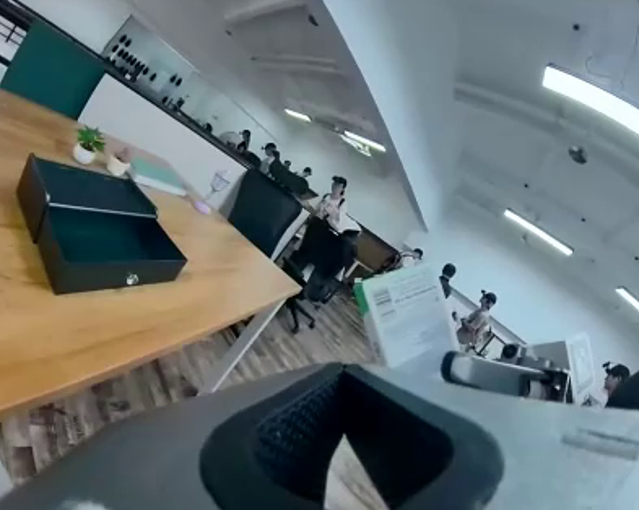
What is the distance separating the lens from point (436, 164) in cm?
331.1

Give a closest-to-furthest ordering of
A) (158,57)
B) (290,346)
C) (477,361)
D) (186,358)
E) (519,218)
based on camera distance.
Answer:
(477,361) < (186,358) < (290,346) < (519,218) < (158,57)

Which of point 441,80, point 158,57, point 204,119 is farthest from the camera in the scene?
point 204,119

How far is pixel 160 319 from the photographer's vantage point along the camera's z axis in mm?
351

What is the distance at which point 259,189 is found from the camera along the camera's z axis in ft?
5.263

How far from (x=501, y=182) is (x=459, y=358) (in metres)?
4.511

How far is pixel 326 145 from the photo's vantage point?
212.18 inches

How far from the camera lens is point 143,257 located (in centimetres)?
44.5

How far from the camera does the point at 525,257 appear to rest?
11.768 feet

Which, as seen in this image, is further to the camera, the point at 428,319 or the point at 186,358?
the point at 186,358

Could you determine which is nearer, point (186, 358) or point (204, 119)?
point (186, 358)

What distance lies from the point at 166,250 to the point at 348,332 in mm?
2845

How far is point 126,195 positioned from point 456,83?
343.5 cm

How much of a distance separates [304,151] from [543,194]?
16.071 ft

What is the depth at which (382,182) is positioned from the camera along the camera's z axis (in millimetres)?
4936

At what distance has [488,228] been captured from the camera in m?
4.006

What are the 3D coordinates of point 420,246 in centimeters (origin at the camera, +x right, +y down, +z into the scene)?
(196.1, -16.3, 452.7)

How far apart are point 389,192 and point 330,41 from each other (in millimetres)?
3670

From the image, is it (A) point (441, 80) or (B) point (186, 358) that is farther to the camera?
(A) point (441, 80)

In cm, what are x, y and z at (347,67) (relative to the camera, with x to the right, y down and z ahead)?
(20.3, -154.1, 168.3)

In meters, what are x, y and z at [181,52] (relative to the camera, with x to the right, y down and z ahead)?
(-3.035, -4.219, 3.917)

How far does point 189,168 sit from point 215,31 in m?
5.176

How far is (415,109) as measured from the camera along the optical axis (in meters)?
2.306
